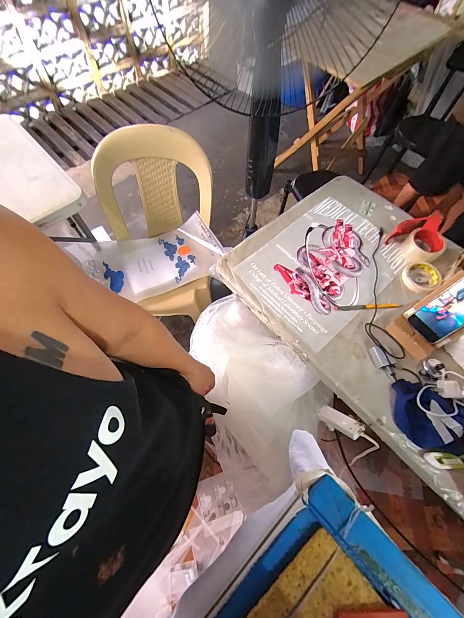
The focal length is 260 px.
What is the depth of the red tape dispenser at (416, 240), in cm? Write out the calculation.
Edges: (384, 242), (445, 243)
Physical size parallel to the image plane ≈ 17.3 cm
Size in pixels = √((445 - 384)² + (243 - 242)²) = 61 px
Depth = focal length × physical size / size in pixels = 260 × 17.3 / 61 = 73.7 cm
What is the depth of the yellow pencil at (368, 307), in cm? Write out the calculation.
Edges: (333, 306), (403, 305)
Physical size parallel to the image plane ≈ 18.2 cm
Size in pixels = √((403 - 333)² + (306 - 305)²) = 70 px
Depth = focal length × physical size / size in pixels = 260 × 18.2 / 70 = 67.6 cm
